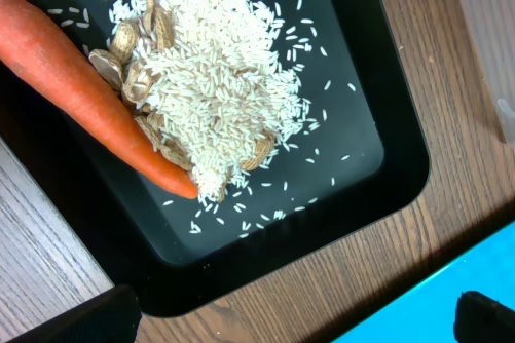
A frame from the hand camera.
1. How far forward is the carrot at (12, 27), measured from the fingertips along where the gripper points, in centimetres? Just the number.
9.1
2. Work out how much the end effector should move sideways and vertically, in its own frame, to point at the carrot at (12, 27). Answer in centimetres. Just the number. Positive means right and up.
(-12.6, 7.1)
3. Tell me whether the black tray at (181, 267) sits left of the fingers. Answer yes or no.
yes
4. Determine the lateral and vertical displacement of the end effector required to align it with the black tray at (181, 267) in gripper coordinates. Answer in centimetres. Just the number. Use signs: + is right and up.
(-7.7, -7.4)
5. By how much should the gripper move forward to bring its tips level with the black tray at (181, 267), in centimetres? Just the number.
10.3
